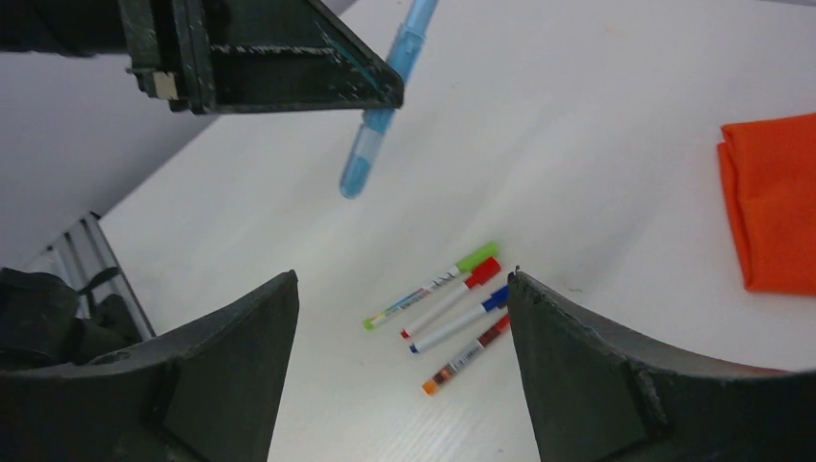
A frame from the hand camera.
tool tip to the blue cap at (497, 300) (millimetres): 213
the green cap at (488, 250) left or right of hand: right
the light blue pen lateral offset from jaws (millimetres; positive means right): 2
